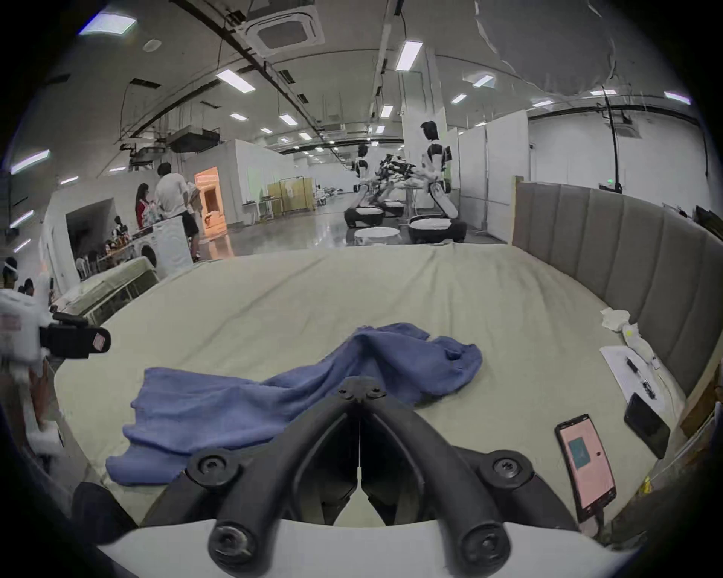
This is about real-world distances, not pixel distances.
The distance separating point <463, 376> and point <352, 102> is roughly 9.3 meters.
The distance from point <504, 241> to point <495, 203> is 0.6 meters.
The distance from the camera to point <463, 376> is 0.3 meters.
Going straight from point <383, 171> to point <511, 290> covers 3.8 meters.
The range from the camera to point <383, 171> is 3.6 meters.
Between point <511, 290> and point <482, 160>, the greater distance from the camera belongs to point <482, 160>.
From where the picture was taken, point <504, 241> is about 2.5 meters away.
